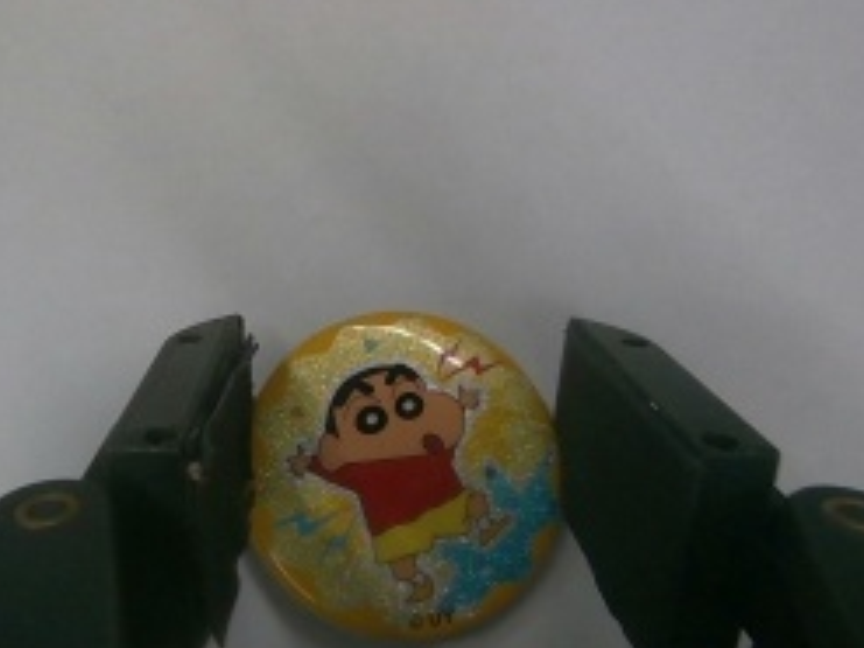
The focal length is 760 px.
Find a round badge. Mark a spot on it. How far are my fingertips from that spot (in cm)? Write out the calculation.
Where the fingertips would meet: at (387, 383), depth ~ 11.2 cm
Round badge: at (404, 436), depth ~ 8.7 cm
Forward = object depth - fingertip depth = 8.7 - 11.2 = -2.5 cm
Right of the fingertips ~ 0.0 cm
Down from the fingertips ~ 0.5 cm
Straight-line distance = sqrt(forward**2 + right**2 + down**2) = sqrt((-2.5)**2 + 0.0**2 + 0.5**2) = 2.5 cm
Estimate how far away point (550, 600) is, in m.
0.106
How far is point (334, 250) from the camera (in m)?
0.124
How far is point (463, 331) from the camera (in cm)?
9.2
